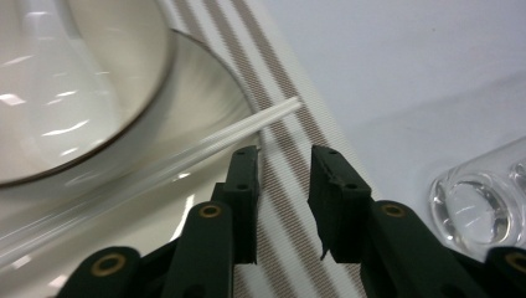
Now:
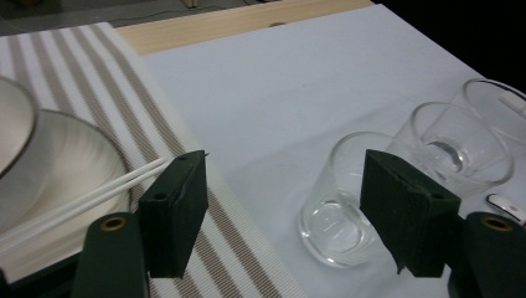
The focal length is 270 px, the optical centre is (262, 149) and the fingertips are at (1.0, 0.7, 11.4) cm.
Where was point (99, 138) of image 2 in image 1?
[216, 69]
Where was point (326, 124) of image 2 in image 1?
[461, 84]
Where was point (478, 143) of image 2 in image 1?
out of view
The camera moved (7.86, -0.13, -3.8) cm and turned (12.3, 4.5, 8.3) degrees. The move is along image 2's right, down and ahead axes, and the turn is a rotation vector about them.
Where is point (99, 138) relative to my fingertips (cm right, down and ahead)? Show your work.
In image 1: (216, 69)
Lens distortion: small
Corrected for the turn = (216, 69) rotated by (-12.3, -4.5, -8.3) degrees = (189, 137)
Parallax in x = 189 - 99 = 90 px
Pixels from centre = 189 - 262 = -73 px
Depth = (focal length * move right - pixels from centre * move ahead) / parallax = (270 * 7.86 - (-73) * (-3.8)) / 90 = (2122.2 - 277.4) / 90 = 1844.8 / 90 = 20.5 cm
Right of the camera = (x - centre x) * depth / focal length = (99 - 262) * 20.5 / 270 = -12.4 cm
Down from the camera = (y - centre y) * depth / focal length = (138 - 149) * 20.5 / 270 = -0.8 cm
From the fingertips = (right, down, depth) - fingertips = (-12.4, -0.8, 20.5) - (1.0, 0.7, 11.4) = (-13.4, -1.5, 9.1) cm
If I closed now, would that point be between the fingertips? no
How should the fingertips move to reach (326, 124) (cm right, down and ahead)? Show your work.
In image 1: (461, 84)
Lens distortion: small
Corrected for the turn = (461, 84) rotated by (-12.3, -4.5, -8.3) degrees = (417, 121)
Parallax in x = 417 - 326 = 91 px
Pixels from centre = 417 - 262 = 155 px
Depth = (focal length * move right - pixels from centre * move ahead) / parallax = (270 * 7.86 - 155 * (-3.8)) / 91 = (2122.2 - (-589)) / 91 = 2711.2 / 91 = 29.8 cm
Right of the camera = (x - centre x) * depth / focal length = (326 - 262) * 29.8 / 270 = 7.1 cm
Down from the camera = (y - centre y) * depth / focal length = (124 - 149) * 29.8 / 270 = -2.8 cm
From the fingertips = (right, down, depth) - fingertips = (7.1, -2.8, 29.8) - (1.0, 0.7, 11.4) = (6.1, -3.5, 18.4) cm
If I closed now, would that point be between the fingertips? no
